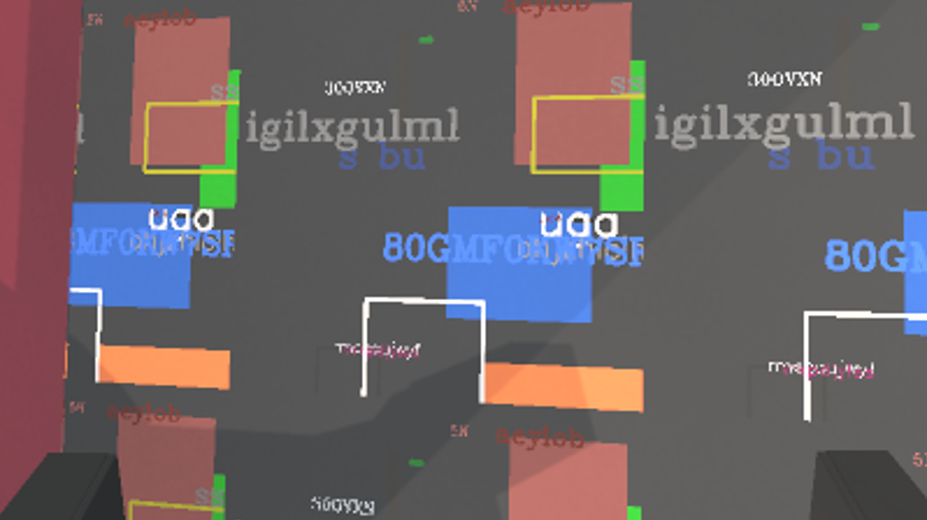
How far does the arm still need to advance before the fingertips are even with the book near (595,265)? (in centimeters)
That'd be 4.5 centimeters.
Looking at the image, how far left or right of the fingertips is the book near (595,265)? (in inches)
Close to 0.7 inches to the right.
